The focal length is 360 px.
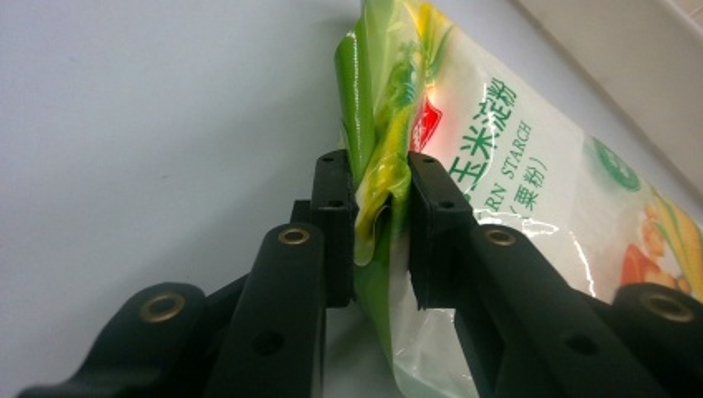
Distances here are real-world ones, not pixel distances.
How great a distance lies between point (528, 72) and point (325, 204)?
0.169 meters

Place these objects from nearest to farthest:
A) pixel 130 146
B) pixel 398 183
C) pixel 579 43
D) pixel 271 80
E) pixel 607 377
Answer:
pixel 607 377, pixel 398 183, pixel 130 146, pixel 271 80, pixel 579 43

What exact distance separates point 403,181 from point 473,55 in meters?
0.067

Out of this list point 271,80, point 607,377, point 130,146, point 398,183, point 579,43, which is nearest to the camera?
point 607,377

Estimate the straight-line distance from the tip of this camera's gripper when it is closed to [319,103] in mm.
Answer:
57

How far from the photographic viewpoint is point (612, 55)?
0.186 meters

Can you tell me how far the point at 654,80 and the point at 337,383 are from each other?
20.4 centimetres

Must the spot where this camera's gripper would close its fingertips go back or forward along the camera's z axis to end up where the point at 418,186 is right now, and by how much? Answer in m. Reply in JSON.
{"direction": "back", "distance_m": 0.018}

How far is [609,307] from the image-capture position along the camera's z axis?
0.210 feet

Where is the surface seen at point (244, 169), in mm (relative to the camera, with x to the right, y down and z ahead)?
(-38, -11, 129)

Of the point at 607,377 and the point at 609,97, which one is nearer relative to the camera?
the point at 607,377

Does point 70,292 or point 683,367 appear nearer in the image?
point 683,367

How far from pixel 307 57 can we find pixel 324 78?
0.042 ft

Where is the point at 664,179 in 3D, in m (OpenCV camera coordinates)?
(0.169, -0.011, 0.193)

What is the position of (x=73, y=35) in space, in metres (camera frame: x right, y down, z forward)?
(-0.101, -0.060, 0.130)

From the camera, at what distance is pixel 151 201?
11.5 cm

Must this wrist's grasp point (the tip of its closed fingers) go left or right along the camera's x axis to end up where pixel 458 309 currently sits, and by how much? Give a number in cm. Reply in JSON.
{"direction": "right", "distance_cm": 2.0}

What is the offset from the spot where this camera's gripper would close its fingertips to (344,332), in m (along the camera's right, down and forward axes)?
(-0.007, 0.048, 0.010)

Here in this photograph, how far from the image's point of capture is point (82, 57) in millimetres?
128

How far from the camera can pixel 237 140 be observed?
133 mm

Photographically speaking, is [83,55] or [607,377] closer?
[607,377]

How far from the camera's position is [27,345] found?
0.093 m

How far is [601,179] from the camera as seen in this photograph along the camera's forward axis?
0.129 m

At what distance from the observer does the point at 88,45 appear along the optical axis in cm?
13.0

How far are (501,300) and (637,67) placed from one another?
0.616 ft

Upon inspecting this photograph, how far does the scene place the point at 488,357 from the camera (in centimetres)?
6.8
